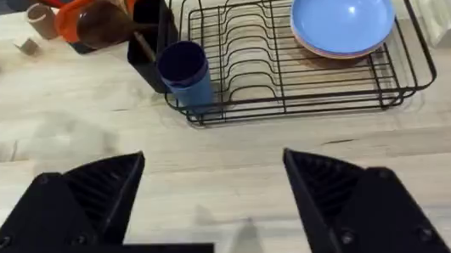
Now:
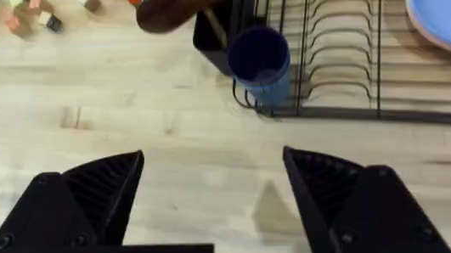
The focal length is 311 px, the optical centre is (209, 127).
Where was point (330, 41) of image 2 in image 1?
[241, 57]
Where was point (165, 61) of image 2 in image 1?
[102, 89]
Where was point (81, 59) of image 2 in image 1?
[18, 96]
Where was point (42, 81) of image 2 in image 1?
out of view
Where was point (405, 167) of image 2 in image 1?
[312, 148]
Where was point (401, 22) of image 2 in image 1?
[291, 42]
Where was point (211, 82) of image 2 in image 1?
[146, 103]
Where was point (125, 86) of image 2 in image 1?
[64, 115]
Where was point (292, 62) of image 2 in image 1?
[214, 79]
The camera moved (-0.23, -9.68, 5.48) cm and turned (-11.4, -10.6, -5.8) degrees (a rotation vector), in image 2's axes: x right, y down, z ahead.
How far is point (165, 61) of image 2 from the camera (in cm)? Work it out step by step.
Match in image 1: (102, 89)
Lens distortion: small
Without the rotation = (102, 89) rotated by (11.4, 10.6, 5.8) degrees = (167, 19)
Shift in y = 19 − 61 = -42 px
Pixels from centre = 19 − 127 = -108 px
Depth = (focal length × move down − pixels from centre × move ahead) ÷ shift = (311 × (-9.68) − (-108) × 5.48) ÷ (-42) = (-3010.48 − (-591.84)) ÷ (-42) = -2418.64 ÷ (-42) = 57.6 cm
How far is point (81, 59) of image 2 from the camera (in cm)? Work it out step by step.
Match in image 1: (18, 96)
Lens distortion: small
Without the rotation = (18, 96) rotated by (11.4, 10.6, 5.8) degrees = (90, 21)
Shift in y = 21 − 59 = -38 px
Pixels from centre = 21 − 127 = -106 px
Depth = (focal length × move down − pixels from centre × move ahead) ÷ shift = (311 × (-9.68) − (-106) × 5.48) ÷ (-38) = (-3010.48 − (-580.88)) ÷ (-38) = -2429.6 ÷ (-38) = 63.9 cm
